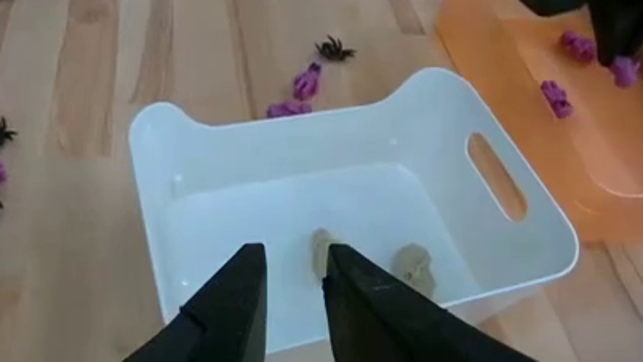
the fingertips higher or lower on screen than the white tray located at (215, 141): lower
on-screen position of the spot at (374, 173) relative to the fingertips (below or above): above
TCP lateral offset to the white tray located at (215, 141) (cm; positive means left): 4
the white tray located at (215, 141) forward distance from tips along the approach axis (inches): 7
